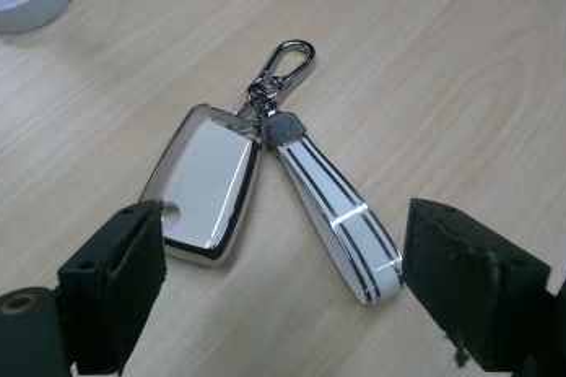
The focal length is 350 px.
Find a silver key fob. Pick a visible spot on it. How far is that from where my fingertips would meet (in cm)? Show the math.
Where the fingertips would meet: at (287, 218), depth: about 11.4 cm
Silver key fob: at (202, 176), depth: about 14.7 cm
Forward = object depth - fingertip depth = 14.7 - 11.4 = 3.3 cm
Right of the fingertips: about -3.2 cm
Down from the fingertips: about -1.5 cm
Straight-line distance = sqrt(forward^2 + right^2 + down^2) = sqrt(3.3^2 + (-3.2)^2 + (-1.5)^2) = 4.8 cm
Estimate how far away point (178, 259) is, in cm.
14.6
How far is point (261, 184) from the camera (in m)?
0.16
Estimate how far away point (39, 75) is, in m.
0.20
